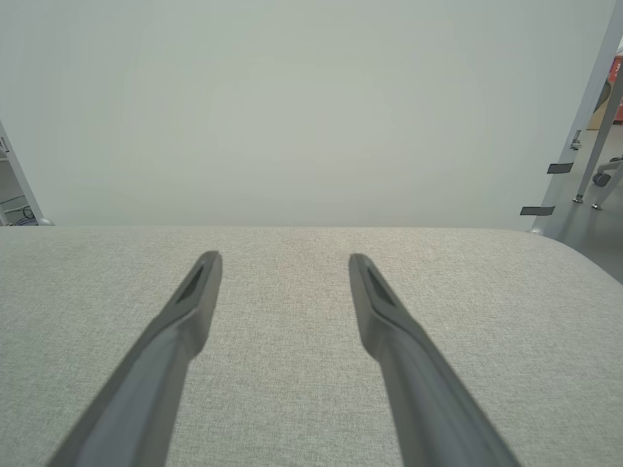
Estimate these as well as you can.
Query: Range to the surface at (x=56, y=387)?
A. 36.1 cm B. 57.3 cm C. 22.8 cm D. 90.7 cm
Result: C
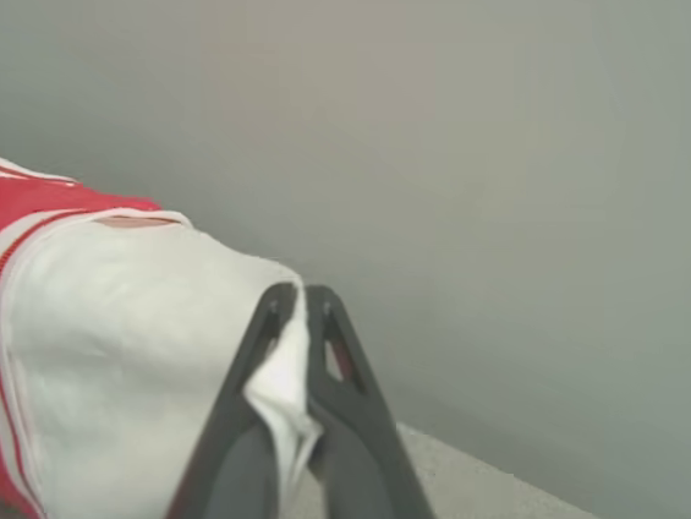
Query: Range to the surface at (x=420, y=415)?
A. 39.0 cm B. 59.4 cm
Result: B
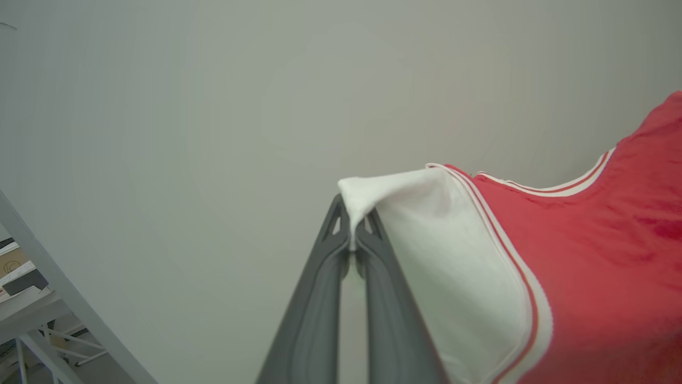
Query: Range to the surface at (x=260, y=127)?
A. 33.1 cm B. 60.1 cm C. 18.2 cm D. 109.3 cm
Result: A
